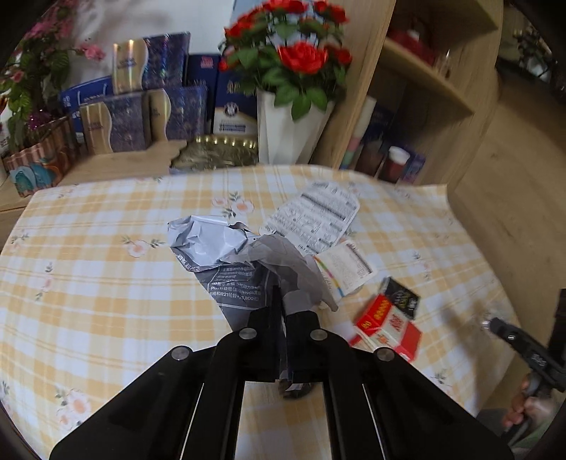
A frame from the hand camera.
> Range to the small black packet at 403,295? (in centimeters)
About 26.9 cm.
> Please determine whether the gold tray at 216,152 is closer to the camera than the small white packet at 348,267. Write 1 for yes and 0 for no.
0
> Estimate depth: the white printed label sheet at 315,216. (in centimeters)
34.4 cm or so.
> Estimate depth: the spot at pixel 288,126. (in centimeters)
Somewhere near 40.2 cm.
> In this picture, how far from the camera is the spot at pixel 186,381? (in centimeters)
I'd say 5.6 cm.
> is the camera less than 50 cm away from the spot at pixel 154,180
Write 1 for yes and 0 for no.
1
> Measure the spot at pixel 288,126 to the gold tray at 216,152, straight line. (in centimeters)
22.0 cm
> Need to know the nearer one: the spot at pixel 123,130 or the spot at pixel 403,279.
That would be the spot at pixel 403,279.
